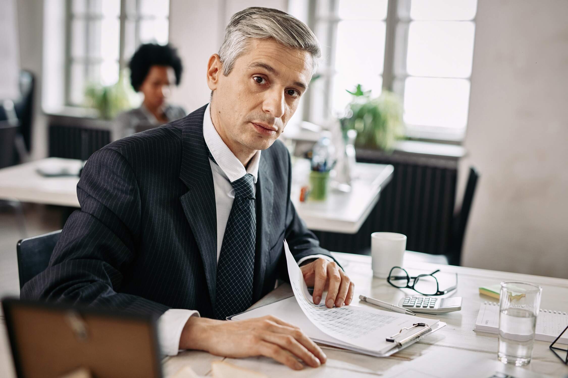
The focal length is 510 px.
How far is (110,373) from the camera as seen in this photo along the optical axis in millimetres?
636

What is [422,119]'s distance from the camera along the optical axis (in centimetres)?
467

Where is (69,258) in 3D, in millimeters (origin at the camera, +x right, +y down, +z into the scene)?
(-420, 136, 999)

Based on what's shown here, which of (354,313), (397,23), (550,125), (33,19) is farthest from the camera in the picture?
(33,19)

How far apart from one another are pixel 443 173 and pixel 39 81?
4.43 m

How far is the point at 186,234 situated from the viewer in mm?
1199

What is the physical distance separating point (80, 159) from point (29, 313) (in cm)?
522

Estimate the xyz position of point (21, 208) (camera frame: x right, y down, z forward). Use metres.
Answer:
(-2.78, 0.21, 5.41)

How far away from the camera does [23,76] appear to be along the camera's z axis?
5.54 m

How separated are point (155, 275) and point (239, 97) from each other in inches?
19.1

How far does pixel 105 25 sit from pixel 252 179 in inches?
201

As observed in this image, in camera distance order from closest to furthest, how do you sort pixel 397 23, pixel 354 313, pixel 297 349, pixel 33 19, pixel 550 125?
pixel 297 349, pixel 354 313, pixel 550 125, pixel 397 23, pixel 33 19

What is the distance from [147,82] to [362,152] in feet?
6.25

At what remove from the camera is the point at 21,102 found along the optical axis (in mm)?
5531

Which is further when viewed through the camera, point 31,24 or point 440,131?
point 31,24

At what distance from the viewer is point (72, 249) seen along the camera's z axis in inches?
39.6

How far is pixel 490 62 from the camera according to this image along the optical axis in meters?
3.97

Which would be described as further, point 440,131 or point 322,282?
point 440,131

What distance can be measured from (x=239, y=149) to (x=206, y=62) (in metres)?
3.75

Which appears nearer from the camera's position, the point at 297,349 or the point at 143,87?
the point at 297,349

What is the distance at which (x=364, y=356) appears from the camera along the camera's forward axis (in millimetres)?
983

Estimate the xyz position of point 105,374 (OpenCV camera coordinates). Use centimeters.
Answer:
(-22, 23, 64)

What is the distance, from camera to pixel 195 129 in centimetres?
133
